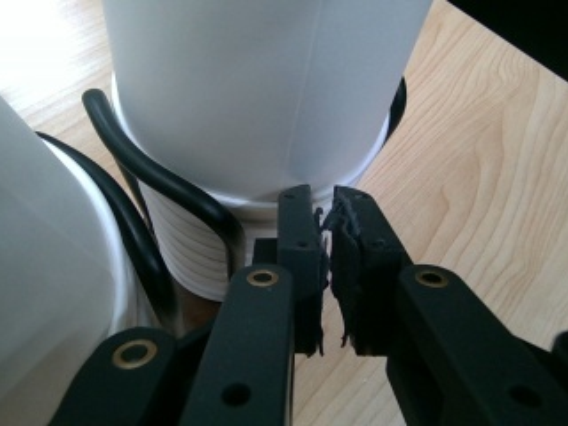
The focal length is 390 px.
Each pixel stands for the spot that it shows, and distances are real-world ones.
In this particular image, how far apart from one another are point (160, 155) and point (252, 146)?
27mm

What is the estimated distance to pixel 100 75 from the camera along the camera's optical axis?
0.895ft

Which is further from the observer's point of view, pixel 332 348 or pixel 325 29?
pixel 332 348

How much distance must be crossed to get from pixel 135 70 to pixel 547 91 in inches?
15.09

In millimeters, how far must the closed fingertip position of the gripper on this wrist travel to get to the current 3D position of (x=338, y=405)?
129

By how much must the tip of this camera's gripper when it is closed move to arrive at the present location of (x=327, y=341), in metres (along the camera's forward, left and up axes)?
(0.101, -0.015, -0.064)

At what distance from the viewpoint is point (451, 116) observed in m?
0.312

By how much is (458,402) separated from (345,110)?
66 mm

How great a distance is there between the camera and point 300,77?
0.265ft

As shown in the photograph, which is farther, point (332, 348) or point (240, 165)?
point (332, 348)

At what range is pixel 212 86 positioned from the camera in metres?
0.082

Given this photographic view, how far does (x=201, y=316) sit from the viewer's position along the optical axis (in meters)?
0.198

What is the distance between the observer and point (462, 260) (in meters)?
0.253

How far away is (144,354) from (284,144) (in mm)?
57

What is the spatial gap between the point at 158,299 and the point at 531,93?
14.77 inches

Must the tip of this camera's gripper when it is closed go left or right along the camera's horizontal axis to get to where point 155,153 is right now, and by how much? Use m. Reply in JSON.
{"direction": "left", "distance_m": 0.044}

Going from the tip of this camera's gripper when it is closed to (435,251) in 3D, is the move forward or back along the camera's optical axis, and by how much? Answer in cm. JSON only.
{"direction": "forward", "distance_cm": 13.9}

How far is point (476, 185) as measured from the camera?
0.928ft

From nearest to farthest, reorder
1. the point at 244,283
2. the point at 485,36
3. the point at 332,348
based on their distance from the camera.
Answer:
the point at 244,283
the point at 332,348
the point at 485,36

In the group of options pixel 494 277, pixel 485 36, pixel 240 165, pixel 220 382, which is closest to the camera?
pixel 220 382

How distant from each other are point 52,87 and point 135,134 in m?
0.206

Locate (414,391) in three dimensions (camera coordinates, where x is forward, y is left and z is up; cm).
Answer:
(7.0, -2.4, -3.3)

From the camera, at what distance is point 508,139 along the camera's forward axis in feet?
1.018

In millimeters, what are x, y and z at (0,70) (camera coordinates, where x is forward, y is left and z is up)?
(261, 194, 98)

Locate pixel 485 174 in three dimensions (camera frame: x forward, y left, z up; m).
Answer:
(0.289, -0.152, 0.029)

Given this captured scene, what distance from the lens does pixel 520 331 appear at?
0.236 metres

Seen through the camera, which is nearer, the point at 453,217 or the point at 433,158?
the point at 453,217
